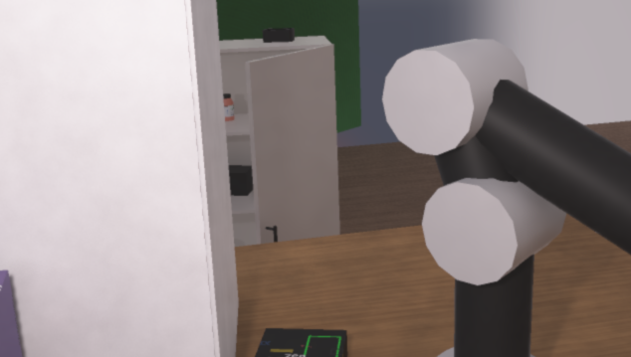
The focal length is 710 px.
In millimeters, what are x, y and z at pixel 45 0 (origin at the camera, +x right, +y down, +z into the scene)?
(-176, -116, 458)

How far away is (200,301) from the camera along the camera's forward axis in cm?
52.6

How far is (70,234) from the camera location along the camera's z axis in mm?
503

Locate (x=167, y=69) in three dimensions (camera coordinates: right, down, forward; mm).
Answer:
(-100, -74, 477)

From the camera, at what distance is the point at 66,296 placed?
0.516 m

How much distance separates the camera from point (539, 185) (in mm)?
539

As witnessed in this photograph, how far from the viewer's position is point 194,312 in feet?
1.732

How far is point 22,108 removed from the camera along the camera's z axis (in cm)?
47.6

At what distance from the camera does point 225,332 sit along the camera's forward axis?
61.4cm

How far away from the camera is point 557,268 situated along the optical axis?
2.979 feet

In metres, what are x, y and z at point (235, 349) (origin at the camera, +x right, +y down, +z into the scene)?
(-0.083, 0.177, 0.740)

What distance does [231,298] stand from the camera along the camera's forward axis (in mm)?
723
